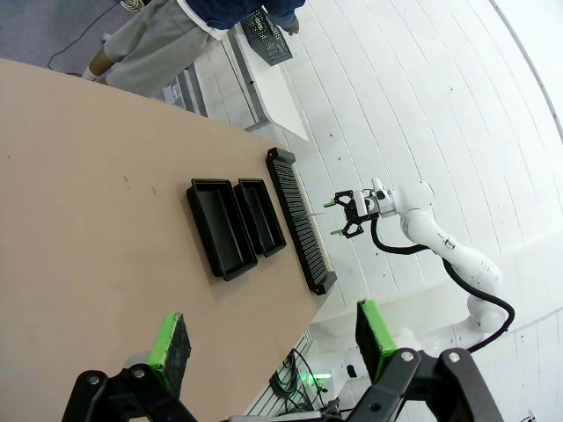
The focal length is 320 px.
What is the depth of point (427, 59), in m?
1.854
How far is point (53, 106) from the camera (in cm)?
33.0
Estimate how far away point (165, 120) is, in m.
0.569
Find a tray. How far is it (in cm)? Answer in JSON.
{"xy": [220, 223], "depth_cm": 62.7}
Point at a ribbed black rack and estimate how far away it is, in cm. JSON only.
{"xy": [319, 279], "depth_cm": 98.9}
